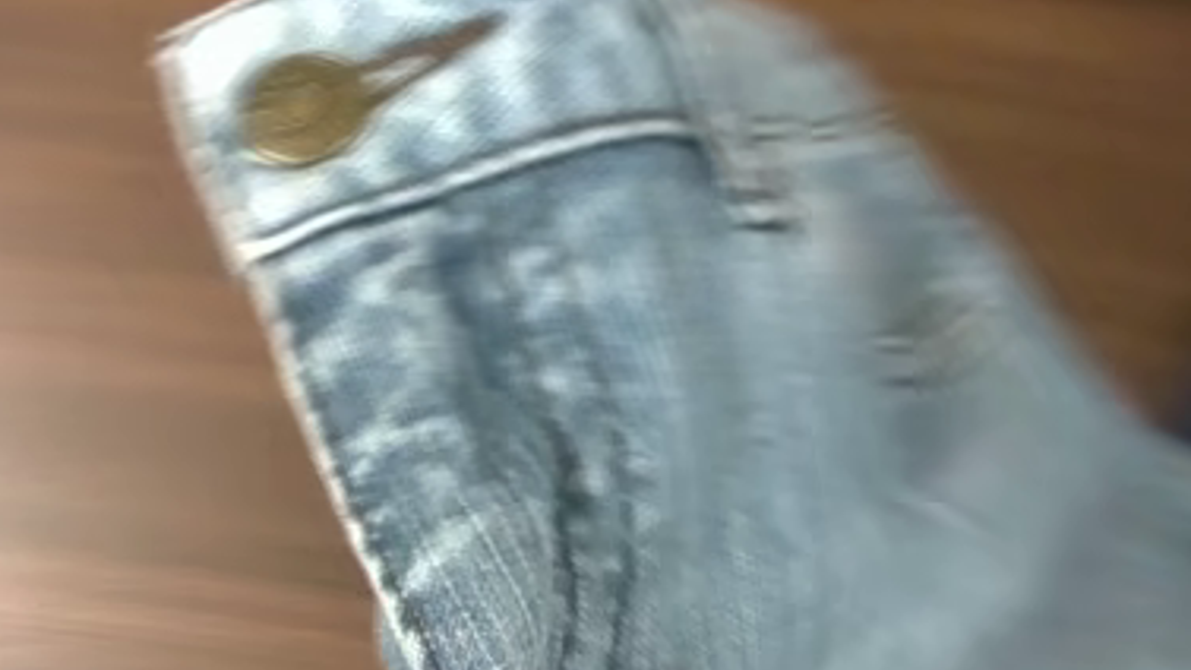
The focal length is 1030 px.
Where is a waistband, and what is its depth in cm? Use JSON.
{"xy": [604, 42], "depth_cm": 34.2}
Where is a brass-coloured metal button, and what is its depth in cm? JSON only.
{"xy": [308, 99], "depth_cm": 33.9}
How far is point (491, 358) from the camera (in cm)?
30.6
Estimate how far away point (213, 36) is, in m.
0.35
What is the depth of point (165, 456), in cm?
31.0
